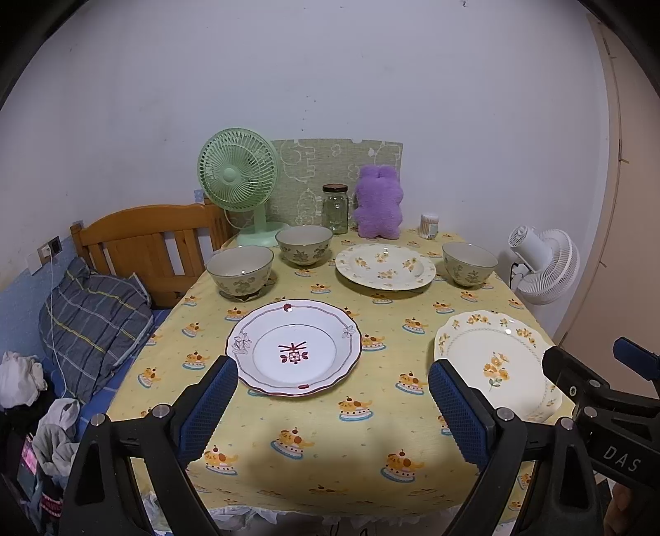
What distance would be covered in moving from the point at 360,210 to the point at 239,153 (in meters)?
0.36

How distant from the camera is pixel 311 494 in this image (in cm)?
17.9

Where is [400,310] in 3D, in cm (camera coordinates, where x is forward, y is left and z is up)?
(42.6, -11.6, -3.8)

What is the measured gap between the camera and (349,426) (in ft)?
0.81

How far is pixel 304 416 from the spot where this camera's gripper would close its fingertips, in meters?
0.17

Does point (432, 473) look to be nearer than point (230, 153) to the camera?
Yes

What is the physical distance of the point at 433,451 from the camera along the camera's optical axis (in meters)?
0.21

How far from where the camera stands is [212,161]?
498mm

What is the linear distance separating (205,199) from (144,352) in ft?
1.89

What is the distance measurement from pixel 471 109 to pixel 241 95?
0.72 metres

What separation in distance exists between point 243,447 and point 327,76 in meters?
0.86

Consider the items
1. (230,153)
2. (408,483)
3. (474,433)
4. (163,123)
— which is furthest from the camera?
(163,123)

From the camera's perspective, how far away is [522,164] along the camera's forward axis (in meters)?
0.65

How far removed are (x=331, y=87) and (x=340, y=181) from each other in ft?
1.00

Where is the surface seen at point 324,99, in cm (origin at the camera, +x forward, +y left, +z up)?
(59.4, 2.6, 55.2)

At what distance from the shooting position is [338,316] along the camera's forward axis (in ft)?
1.20

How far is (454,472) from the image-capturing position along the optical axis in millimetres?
188

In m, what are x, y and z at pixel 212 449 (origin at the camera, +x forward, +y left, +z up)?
(0.210, 0.129, -0.173)

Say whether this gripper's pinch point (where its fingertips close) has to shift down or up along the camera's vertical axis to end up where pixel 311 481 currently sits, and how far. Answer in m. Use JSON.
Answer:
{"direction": "down", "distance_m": 0.151}

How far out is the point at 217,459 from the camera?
0.20 metres

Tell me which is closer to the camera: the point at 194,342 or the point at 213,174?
the point at 194,342

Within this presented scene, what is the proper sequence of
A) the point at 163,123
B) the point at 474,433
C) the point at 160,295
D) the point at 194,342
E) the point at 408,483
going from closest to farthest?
the point at 474,433 < the point at 408,483 < the point at 194,342 < the point at 163,123 < the point at 160,295

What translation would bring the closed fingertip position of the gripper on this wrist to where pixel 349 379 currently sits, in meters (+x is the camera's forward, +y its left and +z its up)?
(0.174, -0.020, -0.079)

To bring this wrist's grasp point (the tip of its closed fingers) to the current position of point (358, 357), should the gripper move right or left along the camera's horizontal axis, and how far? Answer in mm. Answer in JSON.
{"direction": "right", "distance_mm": 30}

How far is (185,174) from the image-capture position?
0.70m

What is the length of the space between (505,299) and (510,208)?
51.7 centimetres

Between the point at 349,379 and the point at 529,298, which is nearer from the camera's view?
the point at 349,379
